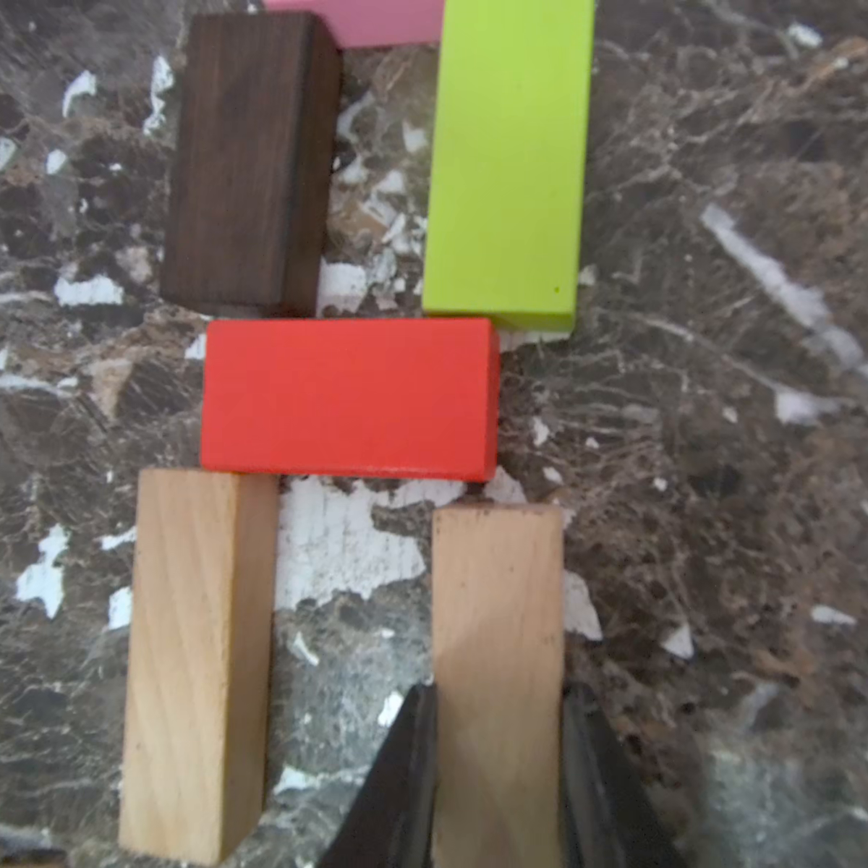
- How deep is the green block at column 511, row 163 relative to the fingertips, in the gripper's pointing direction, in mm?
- 44 millimeters
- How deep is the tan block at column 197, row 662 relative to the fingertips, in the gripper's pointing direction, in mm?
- 8 millimeters
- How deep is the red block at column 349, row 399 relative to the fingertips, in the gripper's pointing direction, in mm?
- 27 millimeters
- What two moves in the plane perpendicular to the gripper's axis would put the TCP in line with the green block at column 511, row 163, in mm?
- 2 millimeters right, 90 millimeters up
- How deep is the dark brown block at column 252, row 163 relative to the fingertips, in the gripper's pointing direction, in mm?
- 53 millimeters
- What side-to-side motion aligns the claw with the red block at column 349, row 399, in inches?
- 1.2 inches left
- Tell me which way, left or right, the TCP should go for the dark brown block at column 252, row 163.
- left
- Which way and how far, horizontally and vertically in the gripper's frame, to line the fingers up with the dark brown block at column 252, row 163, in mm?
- 52 millimeters left, 90 millimeters up
